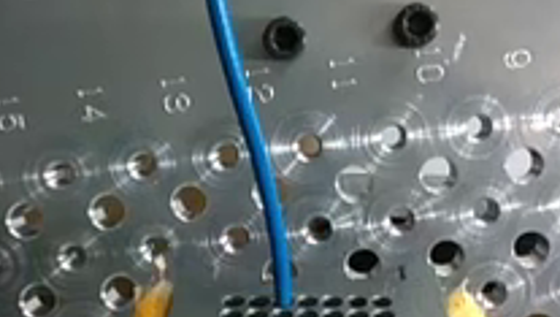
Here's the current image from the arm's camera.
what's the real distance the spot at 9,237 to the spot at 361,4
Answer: Around 10 cm
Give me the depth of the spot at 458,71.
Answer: Around 19 cm
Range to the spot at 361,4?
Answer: Around 19 cm
